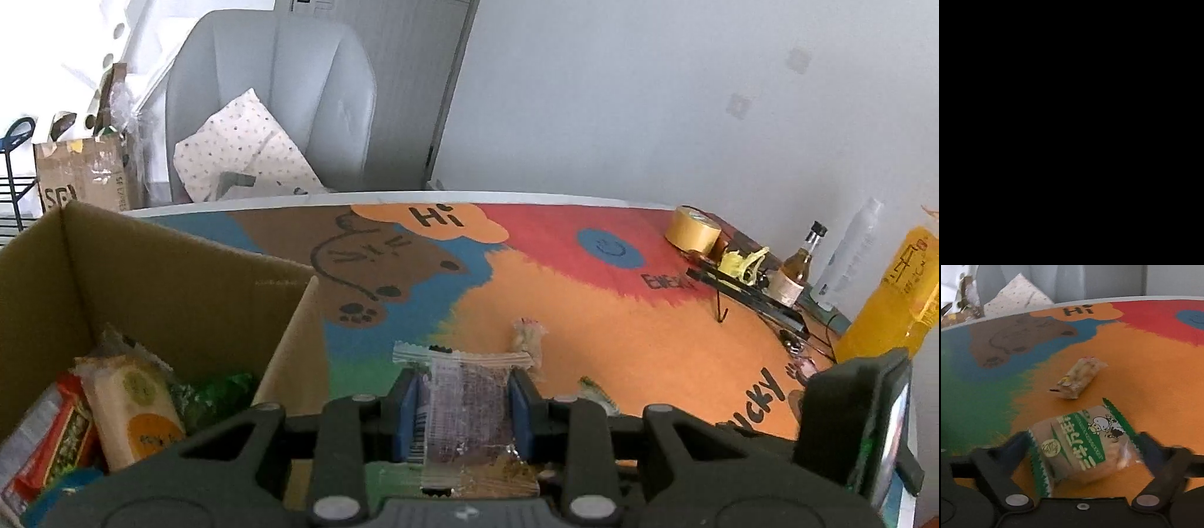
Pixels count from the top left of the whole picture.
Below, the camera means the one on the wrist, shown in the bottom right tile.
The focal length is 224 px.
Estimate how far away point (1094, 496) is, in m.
0.134
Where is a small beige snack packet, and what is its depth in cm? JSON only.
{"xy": [1079, 378], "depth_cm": 20.8}
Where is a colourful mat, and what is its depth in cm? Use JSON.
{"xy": [1181, 380], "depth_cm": 22.2}
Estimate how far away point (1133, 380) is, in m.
0.227
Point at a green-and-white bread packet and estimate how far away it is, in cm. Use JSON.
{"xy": [1086, 442], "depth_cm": 14.1}
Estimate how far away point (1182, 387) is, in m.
0.212
